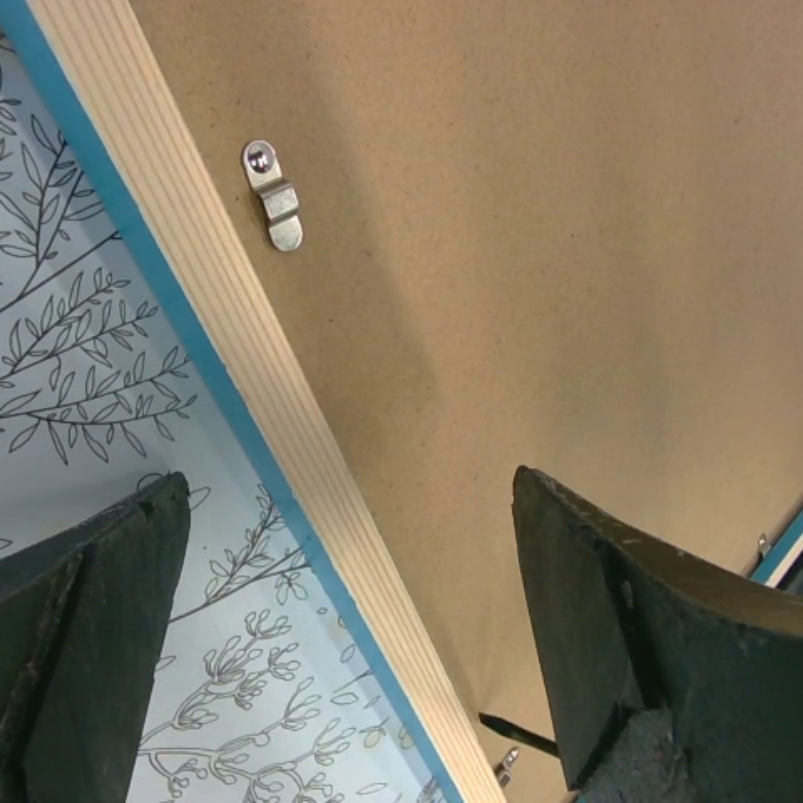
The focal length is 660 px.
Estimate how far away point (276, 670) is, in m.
0.186
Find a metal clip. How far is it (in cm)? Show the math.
Pixel: (280, 199)
Opposite edges: (254, 140), (295, 246)
Size in pixels = √((295 - 254)² + (246 - 140)²) = 114 px
Physical size ≈ 2.2 cm
Distance from the camera = focal length × physical size / size in pixels = 660 × 2.2 / 114 = 12.7 cm
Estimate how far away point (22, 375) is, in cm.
12.6
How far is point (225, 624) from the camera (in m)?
0.171
